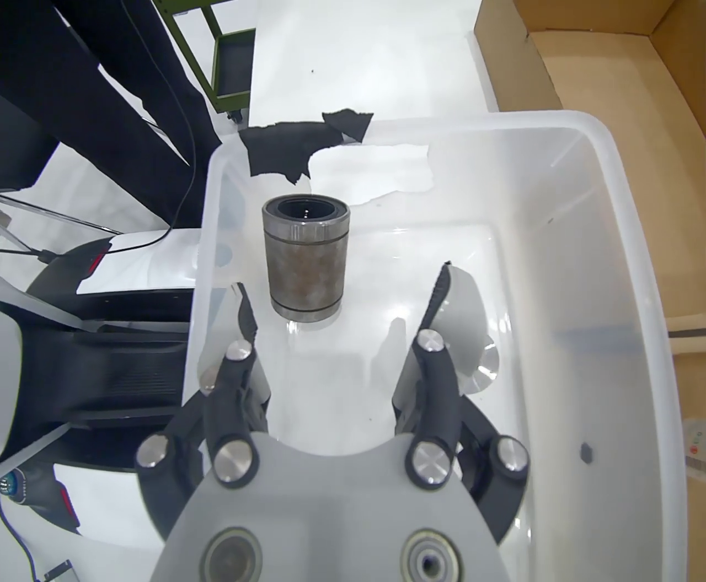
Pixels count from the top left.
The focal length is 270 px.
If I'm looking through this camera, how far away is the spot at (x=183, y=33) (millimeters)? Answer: 1079 mm
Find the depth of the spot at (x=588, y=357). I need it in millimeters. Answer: 124 mm
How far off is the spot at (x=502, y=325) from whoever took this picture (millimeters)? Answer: 185 mm
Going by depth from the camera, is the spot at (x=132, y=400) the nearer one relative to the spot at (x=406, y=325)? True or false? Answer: false
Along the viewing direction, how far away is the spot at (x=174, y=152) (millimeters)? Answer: 630 mm
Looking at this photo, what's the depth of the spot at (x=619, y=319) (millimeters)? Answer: 105 mm
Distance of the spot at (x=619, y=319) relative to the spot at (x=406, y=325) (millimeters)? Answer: 118 mm
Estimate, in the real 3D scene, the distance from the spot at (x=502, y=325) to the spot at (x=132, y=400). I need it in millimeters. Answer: 640 mm
